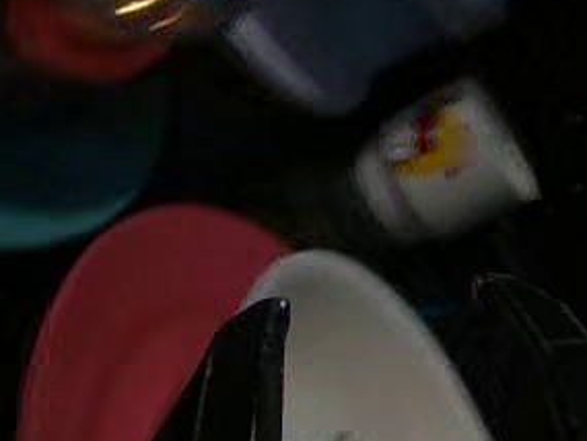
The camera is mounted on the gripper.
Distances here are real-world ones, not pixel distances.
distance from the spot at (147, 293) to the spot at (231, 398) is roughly 0.160 m
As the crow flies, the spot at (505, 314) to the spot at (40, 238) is 0.168 m.
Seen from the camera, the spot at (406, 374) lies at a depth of 0.275 m.
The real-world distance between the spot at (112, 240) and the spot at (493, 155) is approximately 0.274 m.
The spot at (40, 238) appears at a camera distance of 0.234 m.
